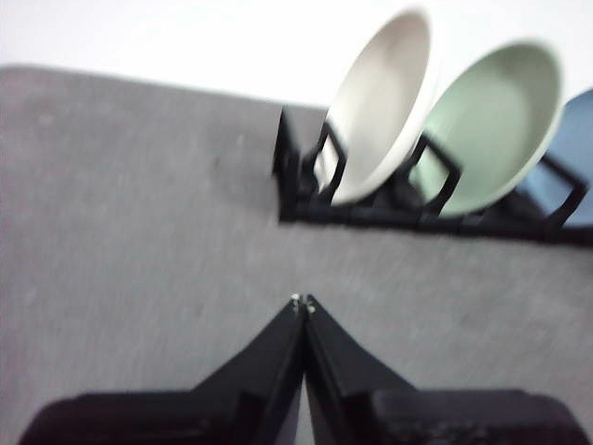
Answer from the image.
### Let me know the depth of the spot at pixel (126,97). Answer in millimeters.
Roughly 662 mm

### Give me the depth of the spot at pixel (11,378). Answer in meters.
Roughly 0.252 m

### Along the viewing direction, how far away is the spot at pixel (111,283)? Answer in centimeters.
Roughly 32.8 cm

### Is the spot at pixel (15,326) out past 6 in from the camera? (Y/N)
Y

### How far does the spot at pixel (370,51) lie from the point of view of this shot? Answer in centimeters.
Roughly 49.3 cm

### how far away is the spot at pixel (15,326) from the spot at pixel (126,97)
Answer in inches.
Roughly 18.4 in

